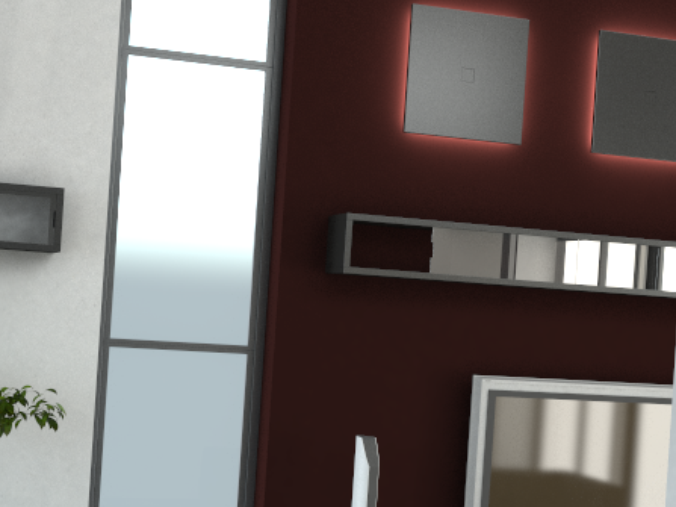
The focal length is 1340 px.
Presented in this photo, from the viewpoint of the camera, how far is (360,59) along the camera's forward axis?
7.08m

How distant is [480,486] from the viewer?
7038 millimetres

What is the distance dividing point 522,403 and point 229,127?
6.98 ft

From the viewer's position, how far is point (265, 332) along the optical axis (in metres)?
7.09

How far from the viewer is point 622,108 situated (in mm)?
7482

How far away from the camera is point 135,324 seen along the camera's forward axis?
690 cm

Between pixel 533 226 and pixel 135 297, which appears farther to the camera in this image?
pixel 533 226

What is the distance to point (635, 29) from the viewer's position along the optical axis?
758 cm

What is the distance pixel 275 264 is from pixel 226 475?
1.15m

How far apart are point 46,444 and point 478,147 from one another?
276 cm

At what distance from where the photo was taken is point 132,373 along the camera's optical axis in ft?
22.6

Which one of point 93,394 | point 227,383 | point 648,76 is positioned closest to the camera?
point 93,394

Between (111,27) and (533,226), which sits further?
(533,226)

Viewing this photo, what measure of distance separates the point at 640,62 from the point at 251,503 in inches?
127

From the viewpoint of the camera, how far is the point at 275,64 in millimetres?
7142

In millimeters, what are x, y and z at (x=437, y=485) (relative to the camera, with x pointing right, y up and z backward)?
(537, -1245, -7170)

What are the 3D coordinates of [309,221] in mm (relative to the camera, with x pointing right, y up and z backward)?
(-149, 163, -6973)

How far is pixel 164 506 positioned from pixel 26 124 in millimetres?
2069

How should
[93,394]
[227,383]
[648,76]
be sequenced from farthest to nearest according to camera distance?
[648,76]
[227,383]
[93,394]

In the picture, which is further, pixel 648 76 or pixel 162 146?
pixel 648 76

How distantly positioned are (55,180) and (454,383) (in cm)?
236

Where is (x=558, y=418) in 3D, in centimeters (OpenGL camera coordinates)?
(119, -89, -718)

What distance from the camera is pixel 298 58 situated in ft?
22.9
